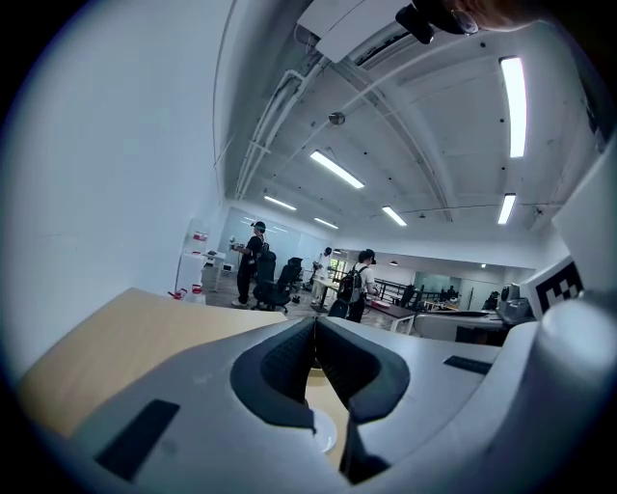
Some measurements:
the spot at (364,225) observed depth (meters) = 5.58
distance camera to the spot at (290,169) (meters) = 3.92
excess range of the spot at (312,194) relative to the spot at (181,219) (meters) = 4.02
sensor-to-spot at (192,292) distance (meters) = 1.34
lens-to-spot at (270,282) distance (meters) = 2.08
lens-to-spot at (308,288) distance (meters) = 5.04
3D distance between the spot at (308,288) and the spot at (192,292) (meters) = 4.04
